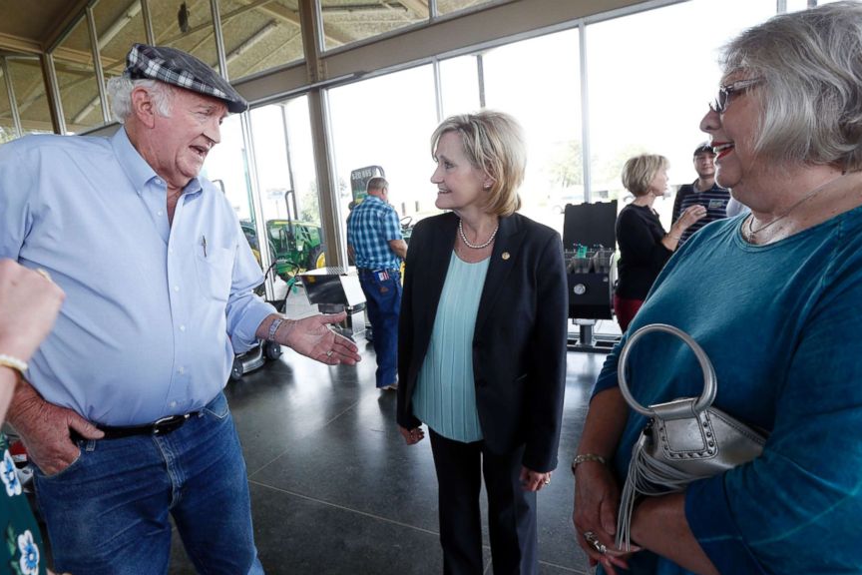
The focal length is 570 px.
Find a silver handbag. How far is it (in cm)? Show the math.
Location: (679, 438)
Edges: (628, 548), (707, 356)
Size in pixels = sqrt((707 - 628)**2 + (548 - 356)**2) = 208 px
Real size ~ 26.2 cm
Distance from the camera = focal length * real size / size in pixels = 570 * 26.2 / 208 = 71.8 cm
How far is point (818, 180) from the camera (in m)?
0.734
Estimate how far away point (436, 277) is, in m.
1.348
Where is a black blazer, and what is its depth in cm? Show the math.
Location: (498, 332)
Edges: (456, 215), (536, 470)
Size in pixels = sqrt((536 - 456)**2 + (470 - 215)**2) = 267 px
Real size ~ 59.7 cm
Distance from the camera = focal length * real size / size in pixels = 570 * 59.7 / 267 = 127.4 cm
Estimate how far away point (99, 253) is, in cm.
103.5
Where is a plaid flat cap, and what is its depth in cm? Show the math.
Location: (182, 73)
Edges: (129, 52), (246, 102)
Size in pixels = sqrt((246 - 129)**2 + (102 - 52)**2) = 127 px
Real size ~ 24.6 cm
Distance from the camera = focal length * real size / size in pixels = 570 * 24.6 / 127 = 110.4 cm
